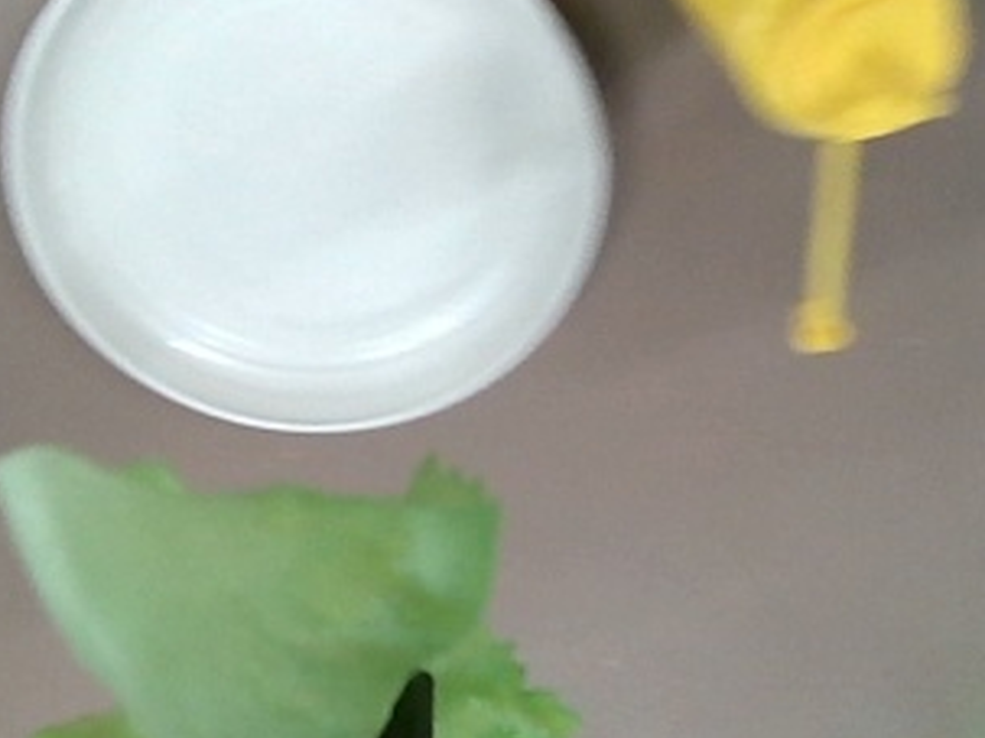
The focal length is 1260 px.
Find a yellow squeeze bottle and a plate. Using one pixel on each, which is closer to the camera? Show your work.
Yellow squeeze bottle: pixel (833, 17), depth ≈ 26.8 cm
Plate: pixel (307, 131), depth ≈ 43.6 cm
Comparison: 26.8 < 43.6
Closer to the camera: yellow squeeze bottle
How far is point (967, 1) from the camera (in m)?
0.42
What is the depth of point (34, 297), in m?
0.47
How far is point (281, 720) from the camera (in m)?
0.13
